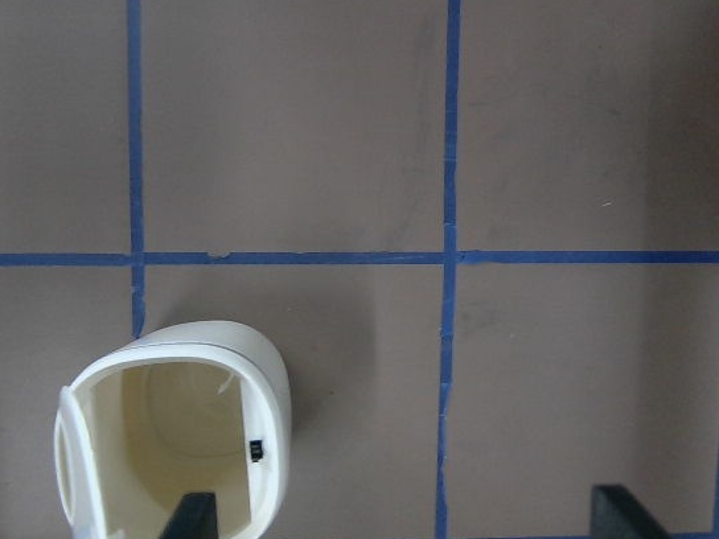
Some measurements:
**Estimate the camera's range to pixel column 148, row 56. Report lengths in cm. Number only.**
45.5

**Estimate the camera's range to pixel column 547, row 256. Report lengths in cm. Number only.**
48.3

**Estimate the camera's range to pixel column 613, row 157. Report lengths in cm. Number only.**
47.9

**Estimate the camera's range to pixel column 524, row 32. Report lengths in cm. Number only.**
46.7

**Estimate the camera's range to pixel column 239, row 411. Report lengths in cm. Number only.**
46.5

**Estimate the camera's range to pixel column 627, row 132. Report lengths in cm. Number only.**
47.7

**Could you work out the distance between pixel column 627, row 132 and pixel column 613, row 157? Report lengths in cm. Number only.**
2.2

